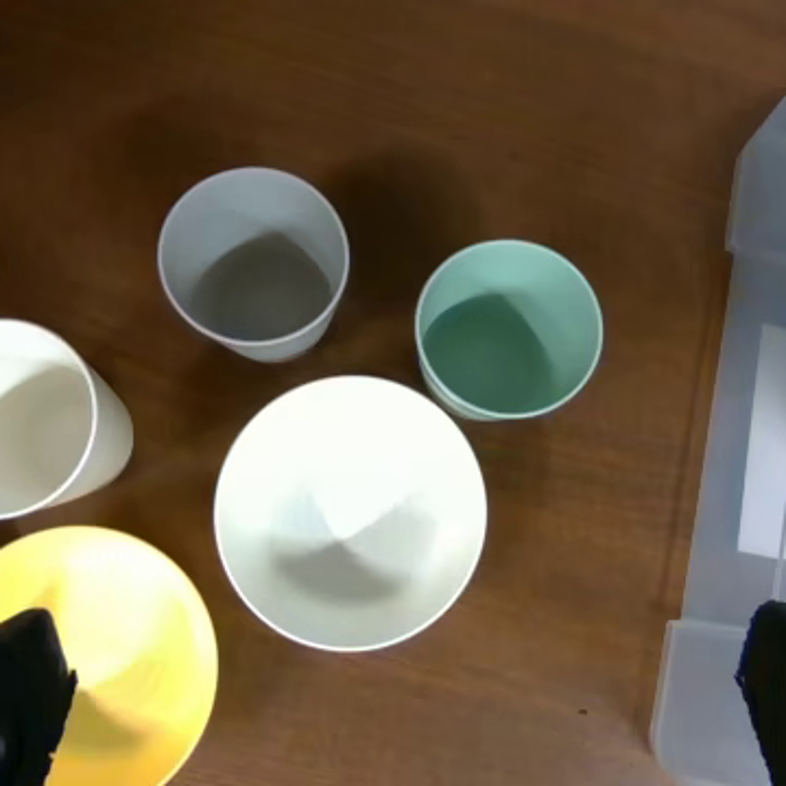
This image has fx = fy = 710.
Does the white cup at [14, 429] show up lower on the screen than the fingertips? no
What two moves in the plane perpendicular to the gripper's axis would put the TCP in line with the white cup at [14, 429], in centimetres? left by 19.3, then down by 9.3
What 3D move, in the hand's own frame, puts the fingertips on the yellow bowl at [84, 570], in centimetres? left by 15.6, then down by 15.1, then forward by 19.4
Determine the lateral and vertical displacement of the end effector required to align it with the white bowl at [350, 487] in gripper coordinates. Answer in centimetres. left by 3.1, then down by 12.8
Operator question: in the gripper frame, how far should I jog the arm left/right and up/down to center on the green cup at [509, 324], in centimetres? right by 5.0, then down by 5.7
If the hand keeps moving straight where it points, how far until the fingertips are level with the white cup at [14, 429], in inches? 9.0
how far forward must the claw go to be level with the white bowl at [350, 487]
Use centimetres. 23.1
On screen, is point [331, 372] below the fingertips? no
